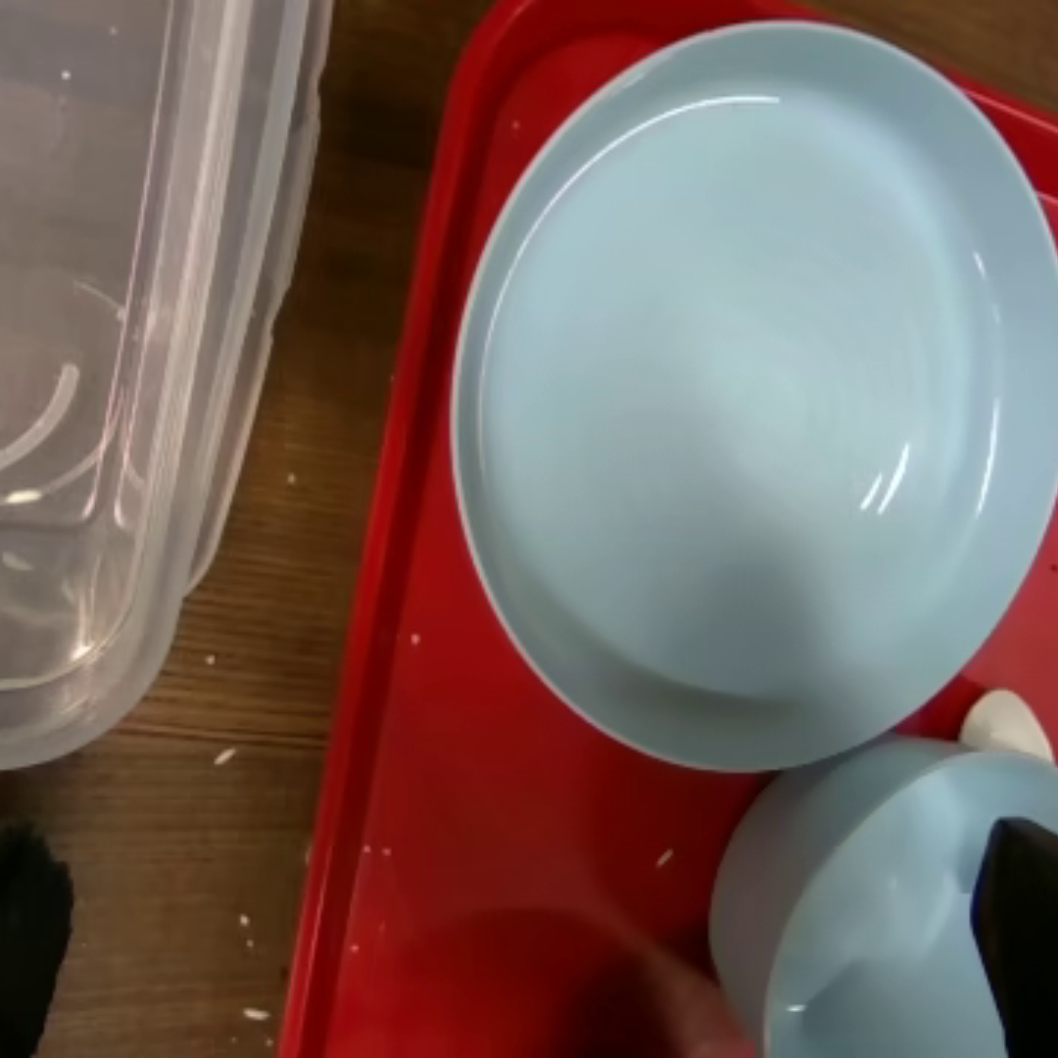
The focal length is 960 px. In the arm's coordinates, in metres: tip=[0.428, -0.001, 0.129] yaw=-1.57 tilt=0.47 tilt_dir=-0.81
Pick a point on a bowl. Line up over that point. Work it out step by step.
Bowl: at (765, 371)
Going straight down, the gripper lands at: (315, 596)
Error right in the picture ≈ 0.118 m
Error up in the picture ≈ 0.054 m
Picture right, in the arm's axes = (cos(yaw), sin(yaw)) = (cos(-1.57), sin(-1.57)) = (0.001, -1.000)
Picture up, in the arm's axes = (-sin(yaw), cos(yaw)) = (1.000, 0.001)
Move = error right × picture right + error up × picture up = 0.118 × (0.001, -1.000) + 0.054 × (1.000, 0.001) = (0.054, -0.118) m
Target = tip + move = (0.428, -0.001) + (0.054, -0.118) = (0.482, -0.119) m
Length of the move = √(0.054² + (-0.118)²) = 0.130 m
Already lined up (within 0.02 m)? 0.130 ≥ 0.02, so no
